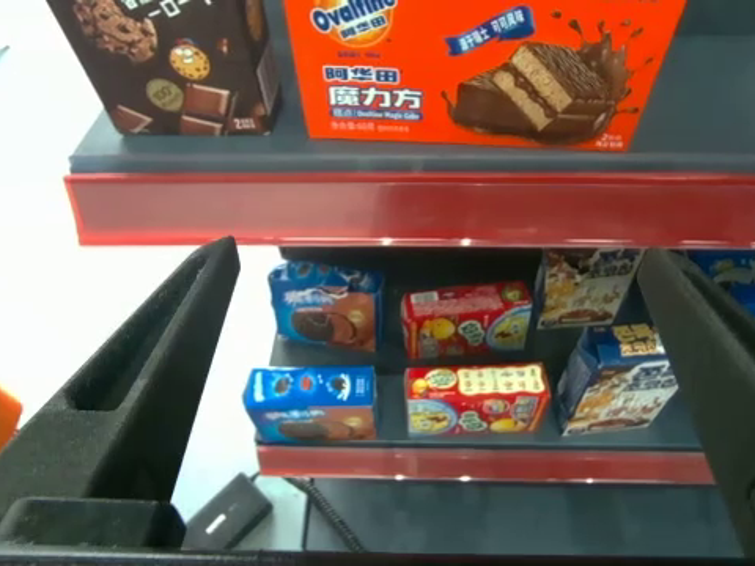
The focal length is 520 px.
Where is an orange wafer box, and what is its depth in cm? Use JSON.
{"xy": [485, 71], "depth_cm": 25.9}
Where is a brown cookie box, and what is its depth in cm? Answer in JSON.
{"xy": [164, 63], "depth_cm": 26.9}
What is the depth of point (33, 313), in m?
1.403
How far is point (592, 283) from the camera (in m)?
0.648
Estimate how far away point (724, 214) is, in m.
0.285
